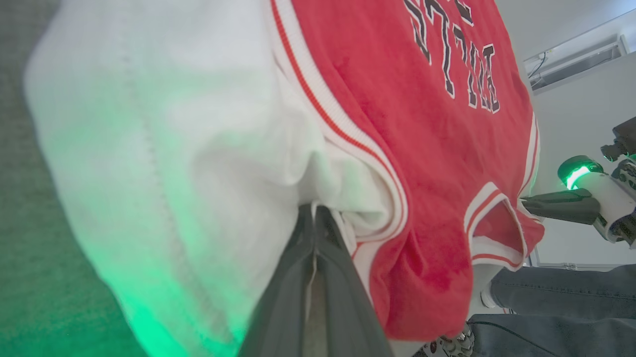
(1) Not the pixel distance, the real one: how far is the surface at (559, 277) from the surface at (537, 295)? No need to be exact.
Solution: The distance is about 68 mm.
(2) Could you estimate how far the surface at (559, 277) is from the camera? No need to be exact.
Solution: Somewhere near 580 mm.
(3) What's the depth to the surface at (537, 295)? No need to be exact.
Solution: 595 mm from the camera.
